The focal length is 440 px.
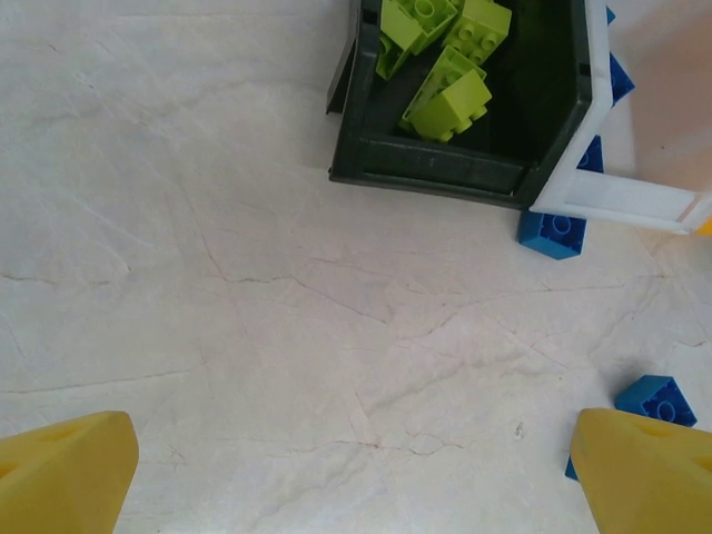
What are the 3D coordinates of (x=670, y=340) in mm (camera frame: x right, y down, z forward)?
(222, 50, 299)

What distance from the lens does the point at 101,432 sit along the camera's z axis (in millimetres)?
82

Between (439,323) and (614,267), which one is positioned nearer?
(439,323)

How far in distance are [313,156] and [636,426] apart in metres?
0.21

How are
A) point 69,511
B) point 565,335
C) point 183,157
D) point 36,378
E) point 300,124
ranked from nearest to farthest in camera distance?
point 69,511 → point 36,378 → point 183,157 → point 300,124 → point 565,335

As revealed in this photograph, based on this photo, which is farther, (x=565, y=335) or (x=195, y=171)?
(x=565, y=335)

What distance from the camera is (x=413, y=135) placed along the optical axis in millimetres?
266

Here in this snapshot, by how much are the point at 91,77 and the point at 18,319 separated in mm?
131

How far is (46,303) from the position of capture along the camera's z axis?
0.685ft

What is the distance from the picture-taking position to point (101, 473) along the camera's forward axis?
0.08 meters

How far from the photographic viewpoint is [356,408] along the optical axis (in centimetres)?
23.7

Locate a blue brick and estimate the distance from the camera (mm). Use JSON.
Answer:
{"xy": [554, 233], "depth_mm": 266}

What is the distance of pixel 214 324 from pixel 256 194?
7.5 cm

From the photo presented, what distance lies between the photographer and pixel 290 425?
22.7 centimetres

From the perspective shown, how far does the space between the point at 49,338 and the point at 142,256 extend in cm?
5.7

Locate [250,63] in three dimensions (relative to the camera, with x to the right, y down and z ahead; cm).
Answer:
(-5.8, -12.1, 25.7)

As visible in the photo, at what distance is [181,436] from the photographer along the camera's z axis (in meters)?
0.21

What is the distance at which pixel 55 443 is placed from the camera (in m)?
0.07
